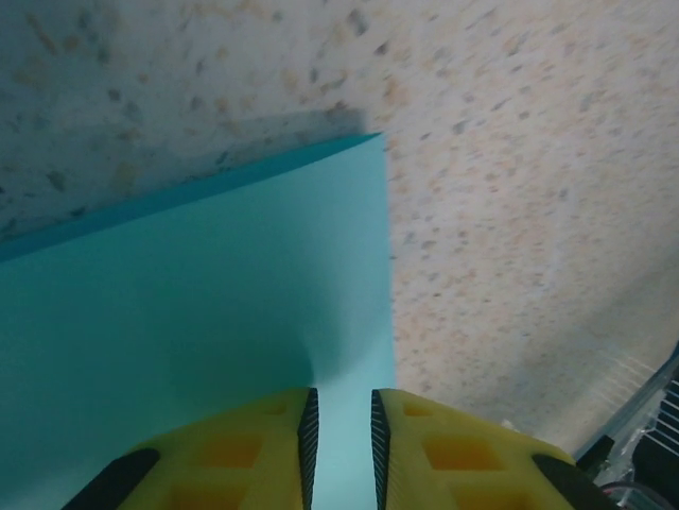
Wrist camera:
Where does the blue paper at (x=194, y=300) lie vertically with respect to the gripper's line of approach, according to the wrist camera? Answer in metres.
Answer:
up: 0.030 metres
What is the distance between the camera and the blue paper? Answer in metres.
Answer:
0.077 metres
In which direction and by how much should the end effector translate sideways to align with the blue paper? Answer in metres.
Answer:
left: 0.028 metres
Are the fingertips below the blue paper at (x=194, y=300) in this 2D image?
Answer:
yes
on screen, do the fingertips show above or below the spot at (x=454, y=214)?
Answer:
below
